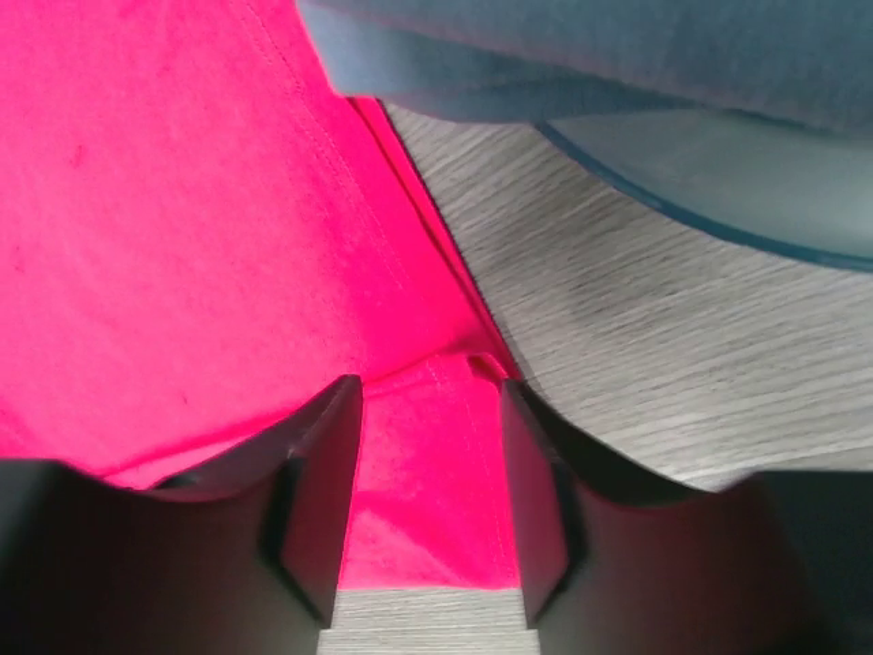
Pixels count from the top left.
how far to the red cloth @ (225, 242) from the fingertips 13.0 centimeters
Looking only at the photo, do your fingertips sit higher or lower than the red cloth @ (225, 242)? lower
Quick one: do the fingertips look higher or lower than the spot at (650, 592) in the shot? higher
